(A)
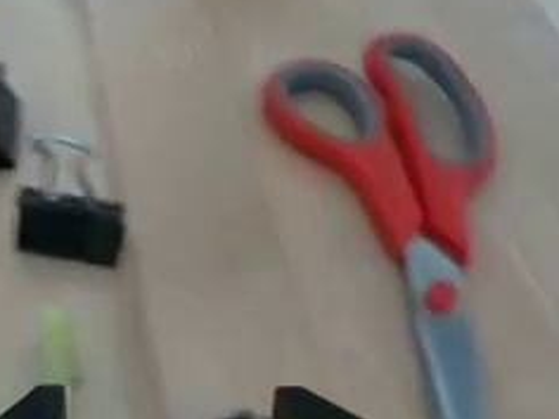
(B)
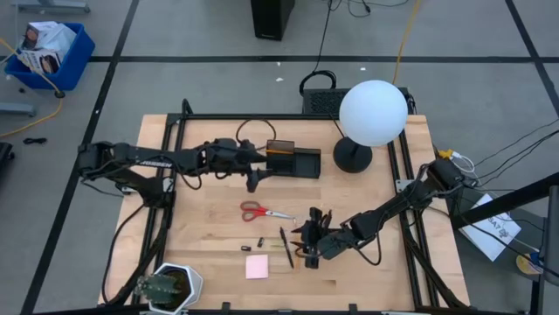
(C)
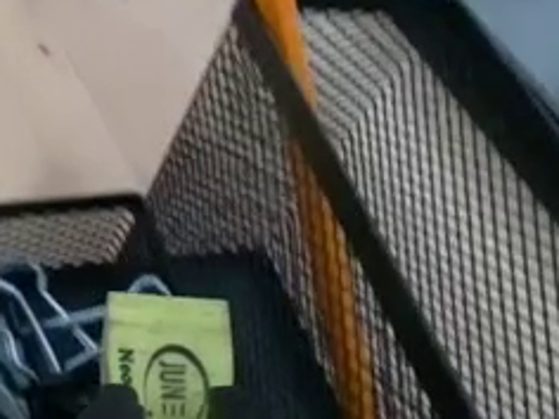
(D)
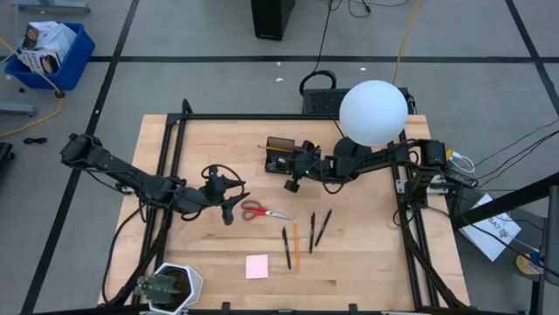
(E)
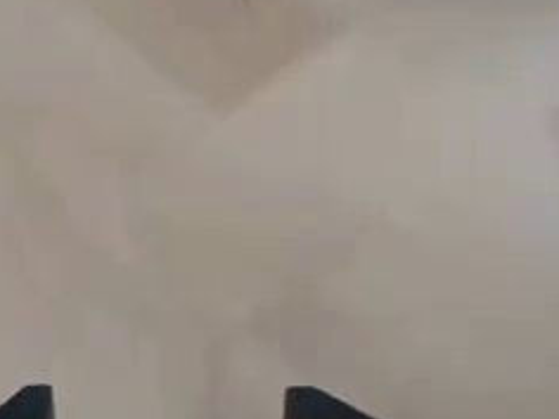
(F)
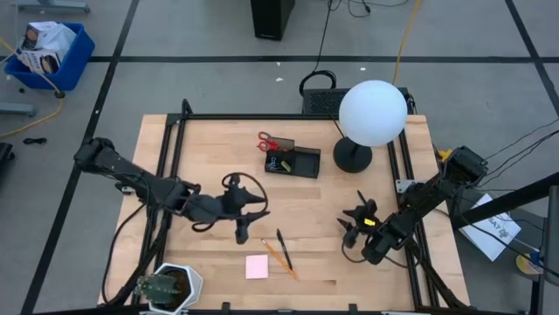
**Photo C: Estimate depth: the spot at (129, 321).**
The depth is 11.0cm.

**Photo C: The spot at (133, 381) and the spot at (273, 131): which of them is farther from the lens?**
The spot at (273, 131), by depth.

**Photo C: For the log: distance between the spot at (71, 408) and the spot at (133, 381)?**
Around 6.6cm, point to point.

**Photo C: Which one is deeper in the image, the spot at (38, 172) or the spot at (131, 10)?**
It would be the spot at (131, 10).

